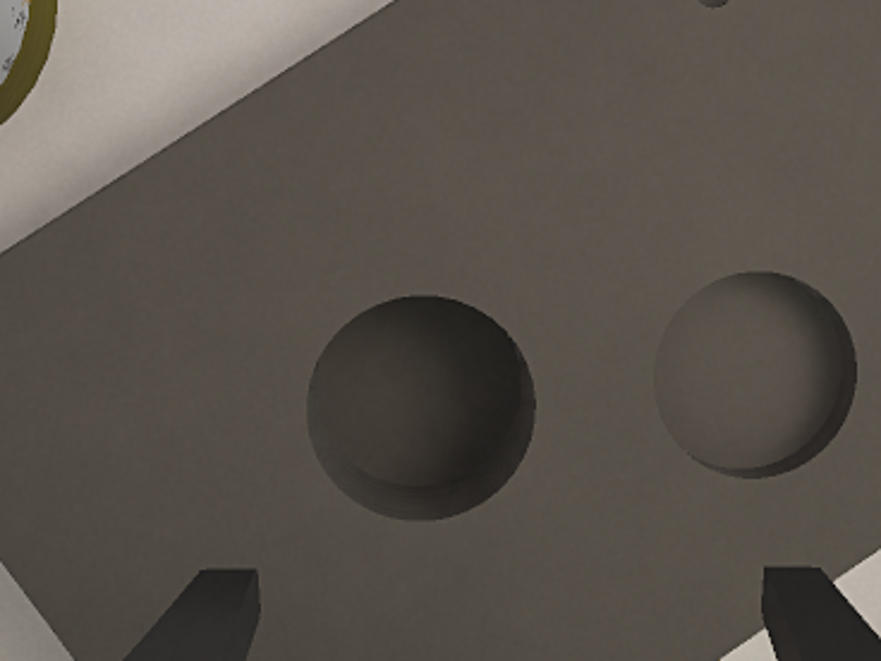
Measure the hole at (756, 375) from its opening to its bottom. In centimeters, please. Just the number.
0.6

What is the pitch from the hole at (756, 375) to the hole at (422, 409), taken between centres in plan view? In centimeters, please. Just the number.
5.2

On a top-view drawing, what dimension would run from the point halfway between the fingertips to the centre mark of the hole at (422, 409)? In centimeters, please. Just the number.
1.2

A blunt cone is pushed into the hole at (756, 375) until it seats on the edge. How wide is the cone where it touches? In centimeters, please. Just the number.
3.3

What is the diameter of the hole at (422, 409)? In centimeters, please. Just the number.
3.5

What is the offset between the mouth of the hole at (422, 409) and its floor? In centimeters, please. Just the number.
2.1

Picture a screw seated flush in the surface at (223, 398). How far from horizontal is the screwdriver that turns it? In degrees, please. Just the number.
90

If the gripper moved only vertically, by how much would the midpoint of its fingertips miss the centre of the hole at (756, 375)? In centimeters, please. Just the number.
4.6

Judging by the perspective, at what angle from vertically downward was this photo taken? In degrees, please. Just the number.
8

